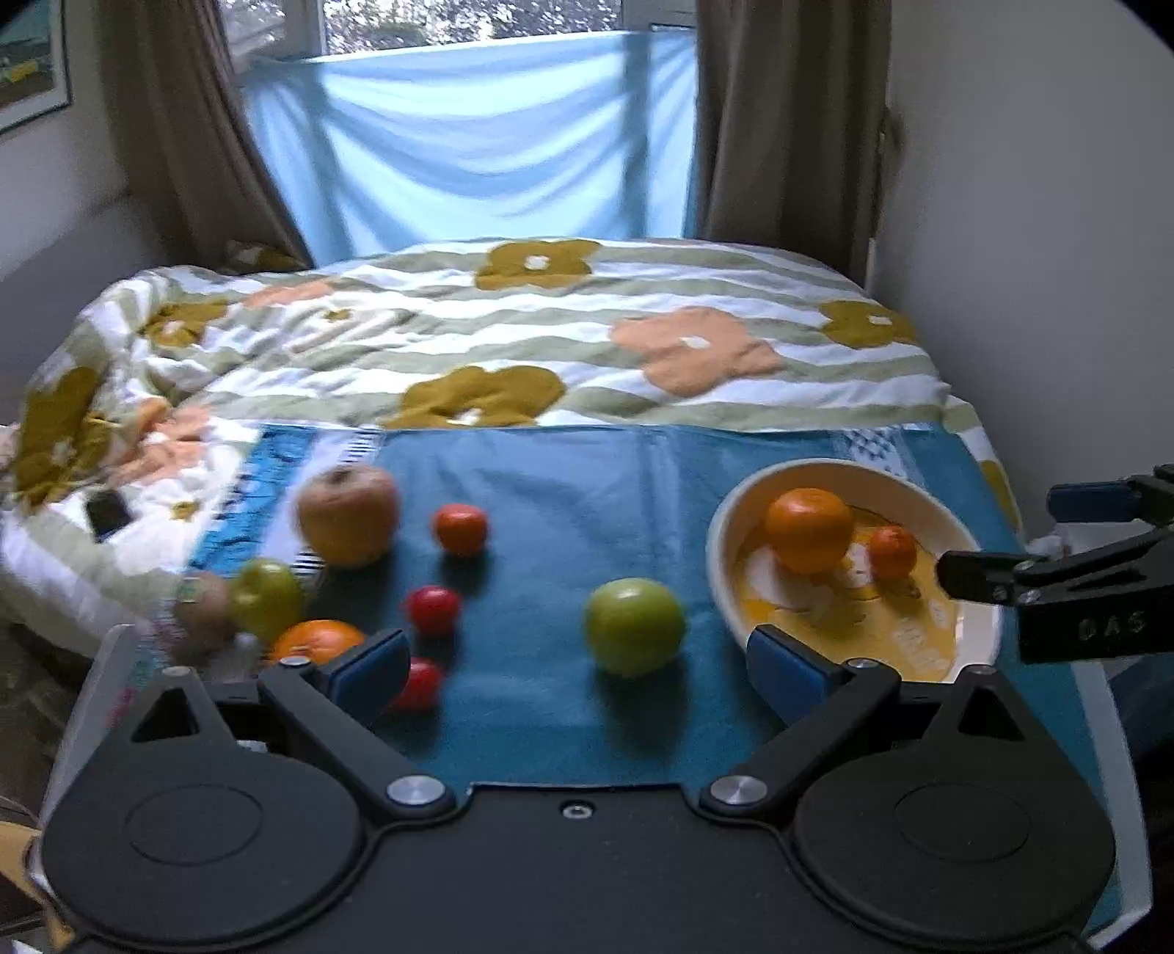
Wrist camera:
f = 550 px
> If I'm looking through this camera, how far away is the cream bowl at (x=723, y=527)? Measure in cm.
32.3 cm
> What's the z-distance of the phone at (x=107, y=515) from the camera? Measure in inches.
25.4 in
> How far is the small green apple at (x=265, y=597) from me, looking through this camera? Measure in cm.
28.1 cm
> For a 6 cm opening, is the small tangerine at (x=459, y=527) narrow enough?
Yes
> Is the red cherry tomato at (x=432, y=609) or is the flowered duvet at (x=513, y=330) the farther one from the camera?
The flowered duvet
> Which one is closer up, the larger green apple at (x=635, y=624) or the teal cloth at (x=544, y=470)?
The larger green apple
